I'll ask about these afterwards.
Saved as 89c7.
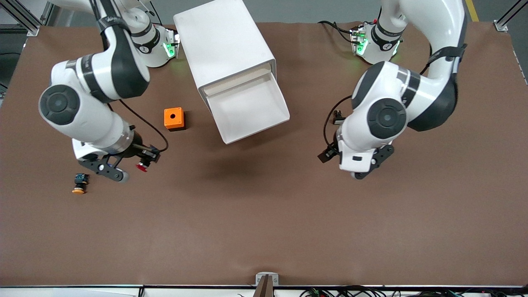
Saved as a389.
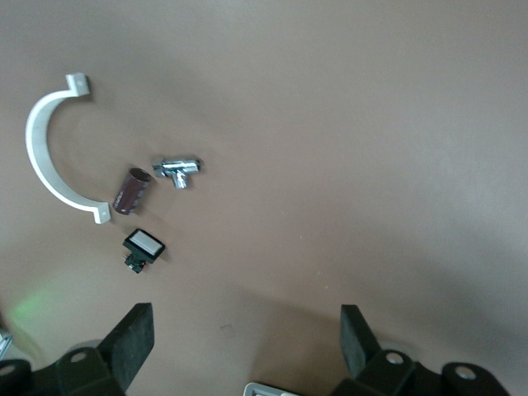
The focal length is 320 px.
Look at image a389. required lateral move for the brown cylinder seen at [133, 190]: left
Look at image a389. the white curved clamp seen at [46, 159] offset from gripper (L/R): 11.9 in left
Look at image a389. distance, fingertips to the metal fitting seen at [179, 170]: 11.2 in
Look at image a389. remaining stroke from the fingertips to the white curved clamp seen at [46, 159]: 11.5 in
